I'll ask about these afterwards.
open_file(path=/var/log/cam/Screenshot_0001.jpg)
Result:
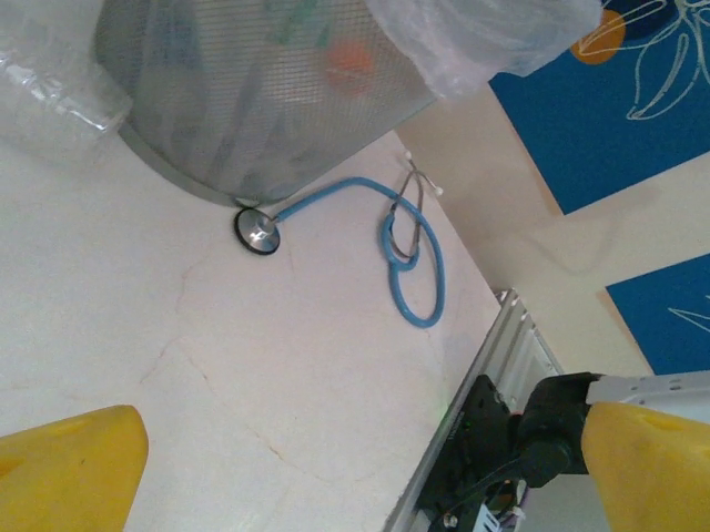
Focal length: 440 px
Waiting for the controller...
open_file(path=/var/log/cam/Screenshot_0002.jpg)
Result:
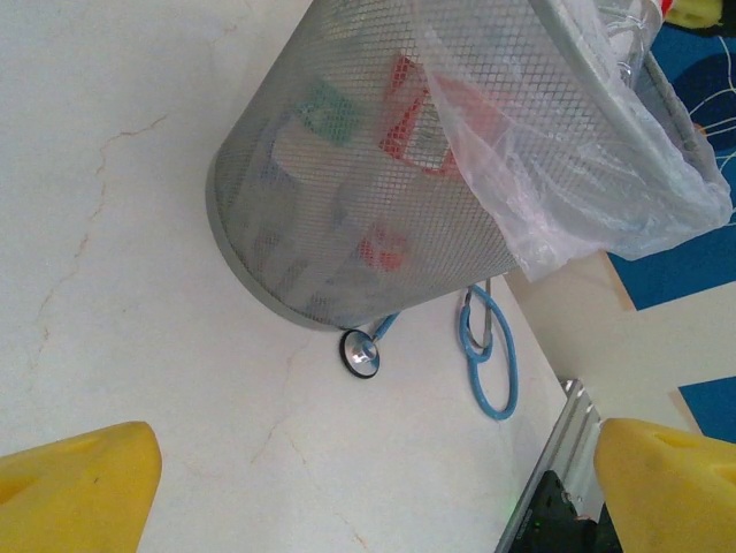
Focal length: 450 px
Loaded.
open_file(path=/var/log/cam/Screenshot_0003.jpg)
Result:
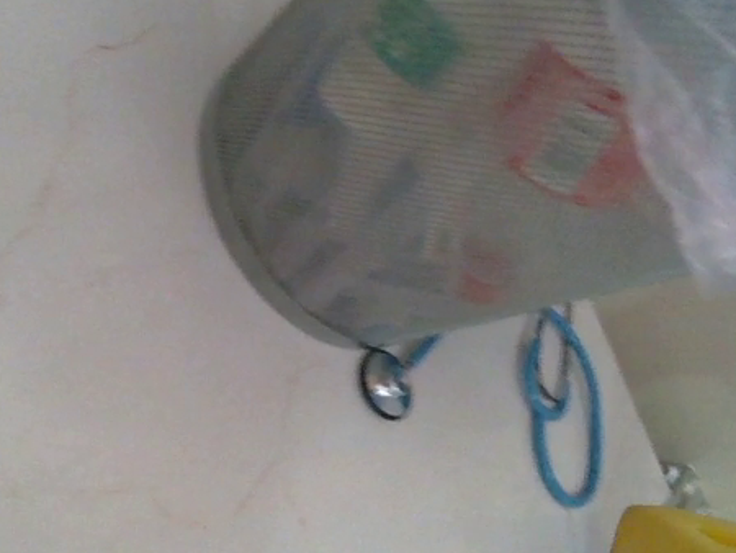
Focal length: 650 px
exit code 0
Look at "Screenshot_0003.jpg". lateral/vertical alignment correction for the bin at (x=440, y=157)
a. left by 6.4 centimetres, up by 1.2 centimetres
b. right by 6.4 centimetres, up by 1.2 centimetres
b. right by 6.4 centimetres, up by 1.2 centimetres
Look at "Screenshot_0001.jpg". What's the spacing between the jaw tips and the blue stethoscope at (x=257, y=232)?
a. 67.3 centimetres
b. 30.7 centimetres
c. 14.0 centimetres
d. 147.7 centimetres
b. 30.7 centimetres
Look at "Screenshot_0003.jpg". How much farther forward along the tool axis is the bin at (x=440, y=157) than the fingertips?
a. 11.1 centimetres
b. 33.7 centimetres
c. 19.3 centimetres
c. 19.3 centimetres
